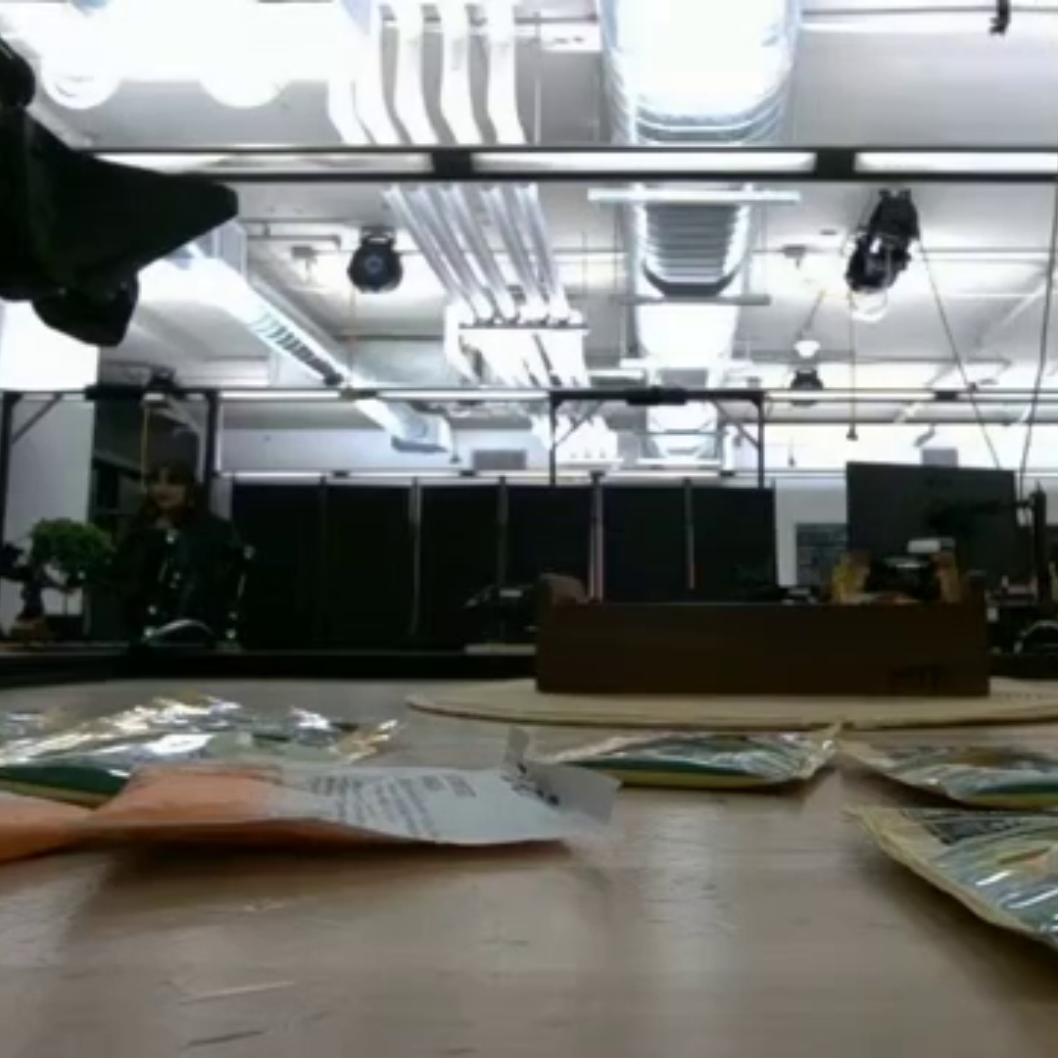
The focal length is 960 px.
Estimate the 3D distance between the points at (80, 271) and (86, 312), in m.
0.051
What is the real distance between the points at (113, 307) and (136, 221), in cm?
11.3
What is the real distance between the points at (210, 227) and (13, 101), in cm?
10.7
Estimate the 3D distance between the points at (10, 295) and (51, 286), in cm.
1.7
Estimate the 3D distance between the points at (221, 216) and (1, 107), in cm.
11.0
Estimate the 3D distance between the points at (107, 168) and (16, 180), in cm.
3.5
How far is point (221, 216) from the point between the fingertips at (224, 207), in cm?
0.6
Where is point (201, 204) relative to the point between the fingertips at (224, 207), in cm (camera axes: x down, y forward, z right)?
0.1, -0.7, -0.7
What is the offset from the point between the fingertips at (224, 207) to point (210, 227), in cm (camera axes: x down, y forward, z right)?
0.8, 0.1, -0.7
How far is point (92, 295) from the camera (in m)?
0.424
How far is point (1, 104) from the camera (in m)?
0.415
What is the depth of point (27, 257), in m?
0.375
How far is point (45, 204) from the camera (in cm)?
38.7
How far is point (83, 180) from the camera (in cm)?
39.3
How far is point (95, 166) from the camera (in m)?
0.391
